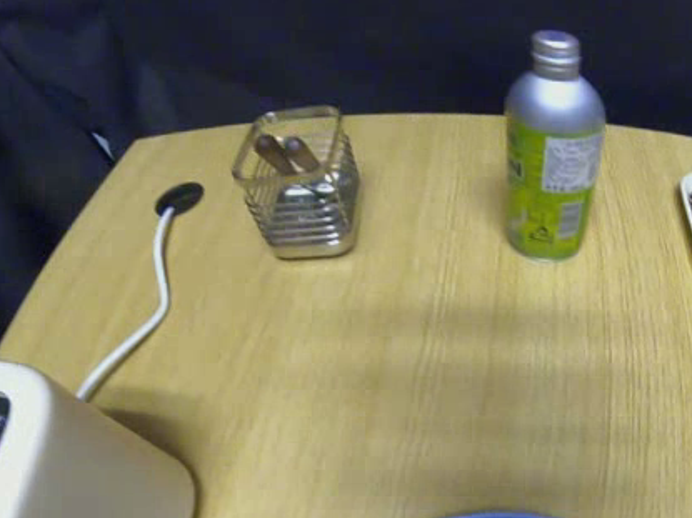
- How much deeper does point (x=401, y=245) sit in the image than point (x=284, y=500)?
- 15.0 cm.
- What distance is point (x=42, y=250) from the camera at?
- 88.1 cm.
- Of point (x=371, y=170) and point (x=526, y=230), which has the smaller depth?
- Point (x=526, y=230).
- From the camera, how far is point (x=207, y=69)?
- 80.4 cm.
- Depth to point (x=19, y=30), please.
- 69.0 cm.
